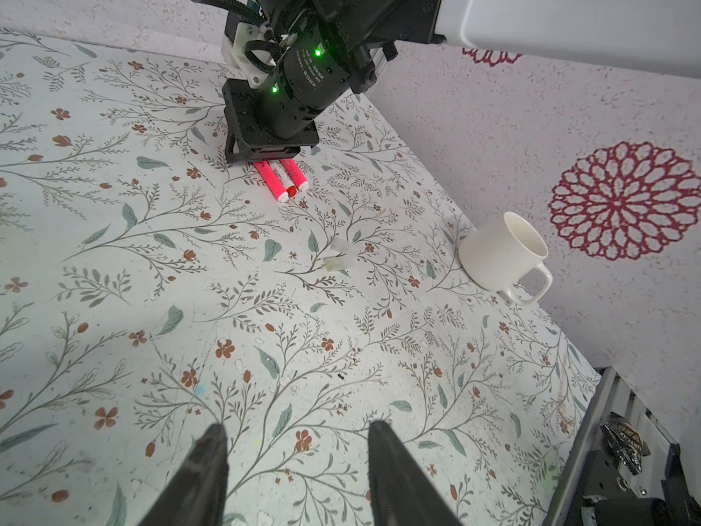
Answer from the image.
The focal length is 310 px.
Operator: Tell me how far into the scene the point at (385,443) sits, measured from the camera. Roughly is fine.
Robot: 82 mm
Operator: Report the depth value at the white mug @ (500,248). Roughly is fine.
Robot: 497 mm
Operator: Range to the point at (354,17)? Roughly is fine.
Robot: 212 mm
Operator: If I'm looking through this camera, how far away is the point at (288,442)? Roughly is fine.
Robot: 250 mm
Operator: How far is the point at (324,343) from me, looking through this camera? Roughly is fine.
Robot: 319 mm
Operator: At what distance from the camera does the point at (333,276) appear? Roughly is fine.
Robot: 376 mm
